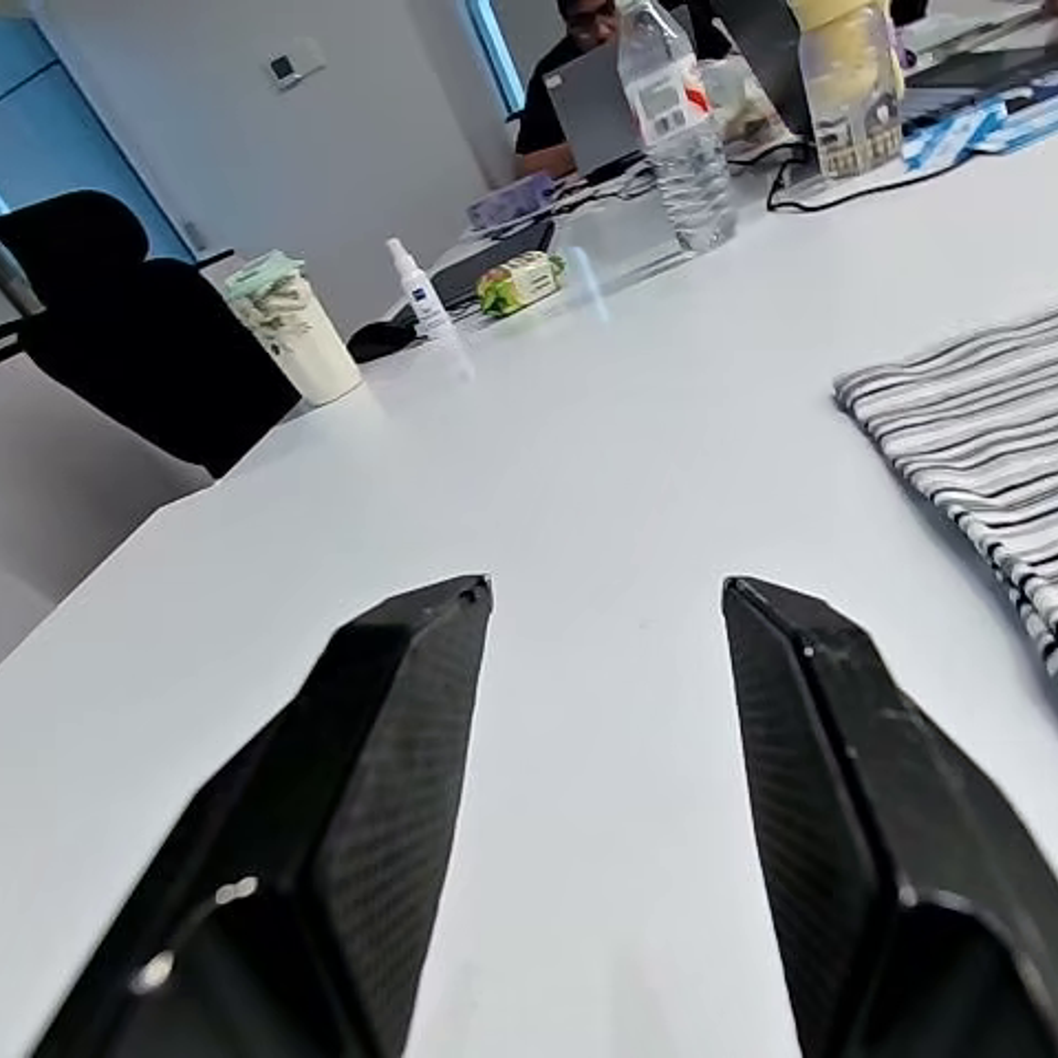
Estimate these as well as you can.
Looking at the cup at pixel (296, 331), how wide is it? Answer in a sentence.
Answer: Measured across, the cup at pixel (296, 331) comes to 78 mm.
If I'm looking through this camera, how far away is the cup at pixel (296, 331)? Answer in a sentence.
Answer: From the viewpoint of this photo, the cup at pixel (296, 331) is 754 mm away.
